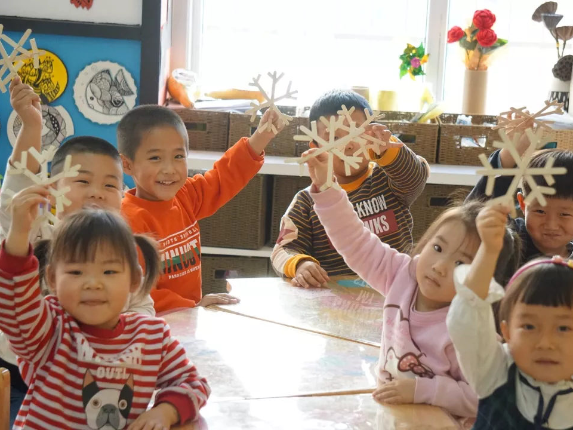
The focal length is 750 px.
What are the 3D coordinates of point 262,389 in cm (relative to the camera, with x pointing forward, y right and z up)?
(137, -4, -32)

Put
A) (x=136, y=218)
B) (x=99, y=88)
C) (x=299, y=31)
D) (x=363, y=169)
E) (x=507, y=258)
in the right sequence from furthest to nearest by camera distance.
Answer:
(x=299, y=31) > (x=99, y=88) > (x=363, y=169) > (x=136, y=218) > (x=507, y=258)

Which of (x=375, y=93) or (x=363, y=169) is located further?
(x=375, y=93)

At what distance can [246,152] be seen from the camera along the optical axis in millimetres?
2066

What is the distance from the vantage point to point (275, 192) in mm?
3147

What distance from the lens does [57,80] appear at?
9.94ft

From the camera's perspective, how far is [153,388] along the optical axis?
1.21 metres

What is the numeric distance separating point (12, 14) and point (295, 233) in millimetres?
1621

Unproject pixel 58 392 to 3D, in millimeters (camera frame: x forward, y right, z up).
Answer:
(1151, -349, -272)

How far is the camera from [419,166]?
210 cm

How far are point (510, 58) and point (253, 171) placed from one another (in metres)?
1.97

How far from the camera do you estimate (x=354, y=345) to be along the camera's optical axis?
1609 millimetres

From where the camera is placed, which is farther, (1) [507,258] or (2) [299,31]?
(2) [299,31]

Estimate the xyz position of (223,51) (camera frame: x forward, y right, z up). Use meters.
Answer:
(3.62, -0.30, 0.79)

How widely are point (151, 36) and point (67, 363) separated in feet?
6.82

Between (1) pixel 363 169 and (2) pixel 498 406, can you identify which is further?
(1) pixel 363 169

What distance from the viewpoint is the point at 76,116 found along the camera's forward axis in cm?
307

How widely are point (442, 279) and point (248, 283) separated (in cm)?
84

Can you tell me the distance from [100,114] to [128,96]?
0.44 feet

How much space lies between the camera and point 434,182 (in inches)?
116

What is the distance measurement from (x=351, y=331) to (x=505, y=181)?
0.66m

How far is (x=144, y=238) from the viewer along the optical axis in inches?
54.5

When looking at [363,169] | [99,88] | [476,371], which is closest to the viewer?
[476,371]
